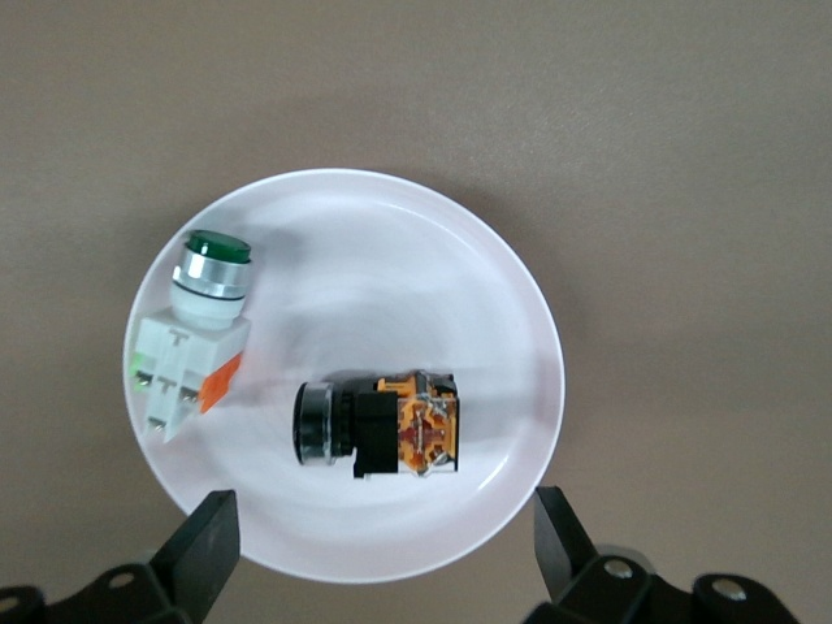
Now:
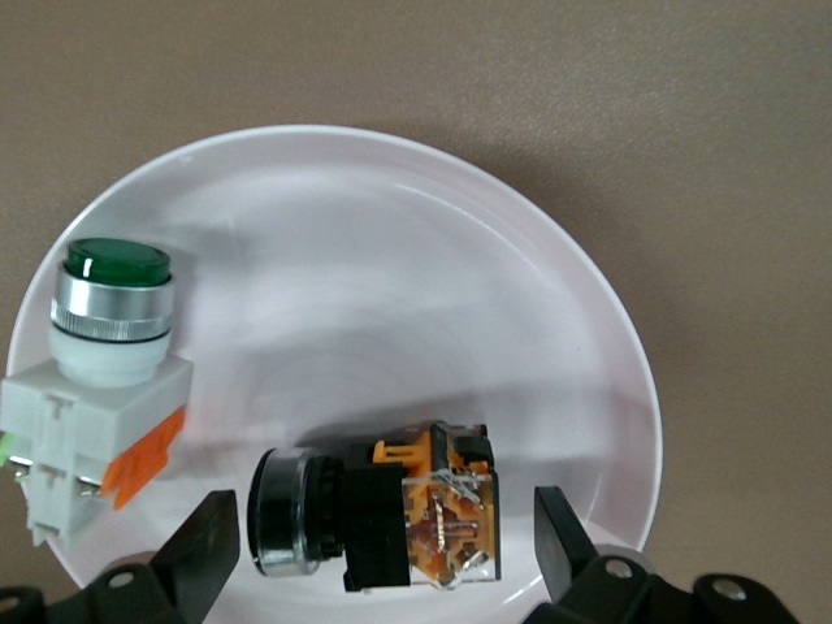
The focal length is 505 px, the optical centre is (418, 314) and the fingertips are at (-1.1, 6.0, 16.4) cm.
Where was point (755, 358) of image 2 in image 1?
[630, 337]
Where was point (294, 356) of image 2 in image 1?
[324, 320]
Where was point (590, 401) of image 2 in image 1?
[522, 359]
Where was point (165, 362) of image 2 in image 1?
[238, 318]
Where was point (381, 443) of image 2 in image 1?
[382, 380]
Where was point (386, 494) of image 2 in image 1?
[387, 408]
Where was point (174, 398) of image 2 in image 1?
[240, 344]
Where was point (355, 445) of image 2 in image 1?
[363, 382]
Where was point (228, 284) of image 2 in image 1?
[282, 268]
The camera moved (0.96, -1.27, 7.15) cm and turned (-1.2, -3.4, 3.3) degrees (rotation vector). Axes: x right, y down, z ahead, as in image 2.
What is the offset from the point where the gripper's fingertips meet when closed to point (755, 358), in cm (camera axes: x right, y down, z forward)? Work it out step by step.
Match in image 1: (630, 337)
Lens distortion: small
With the camera's turn undone = (630, 337) rotated by (1.2, 3.4, -3.3) degrees = (667, 313)
Disparity in x = 667 - 755 = -88 px
Pixels from centre = 667 - 418 = 249 px
Depth = (focal length × move right - pixels from centre × move ahead) / disparity = (505 × 0.96 - 249 × 7.15) / (-88) = (484.8 - 1780.35) / (-88) = -1295.55 / (-88) = 14.7 cm
Right of the camera = (x - centre x) × depth / focal length = (755 - 418) × 14.7 / 505 = 9.8 cm
Down from the camera = (y - centre y) × depth / focal length = (358 - 314) × 14.7 / 505 = 1.3 cm
Offset = (right, down, depth) - fingertips = (9.8, 1.3, 14.7) - (-1.1, 6.0, 16.4) = (10.9, -4.7, -1.7) cm
If I closed now, would that point be between the fingertips? no
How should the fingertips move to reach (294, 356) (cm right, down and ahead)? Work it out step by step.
Match in image 1: (324, 320)
Lens distortion: small
With the camera's turn undone = (324, 320) rotated by (1.2, 3.4, -3.3) degrees = (355, 314)
Disparity in x = 355 - 294 = 61 px
Pixels from centre = 355 - 418 = -63 px
Depth = (focal length × move right - pixels from centre × move ahead) / disparity = (505 × 0.96 - (-63) × 7.15) / 61 = (484.8 - (-450.45)) / 61 = 935.25 / 61 = 15.3 cm
Right of the camera = (x - centre x) × depth / focal length = (294 - 418) × 15.3 / 505 = -3.8 cm
Down from the camera = (y - centre y) × depth / focal length = (356 - 314) × 15.3 / 505 = 1.3 cm
Offset = (right, down, depth) - fingertips = (-3.8, 1.3, 15.3) - (-1.1, 6.0, 16.4) = (-2.7, -4.7, -1.1) cm
If I closed now, would that point be between the fingertips? no
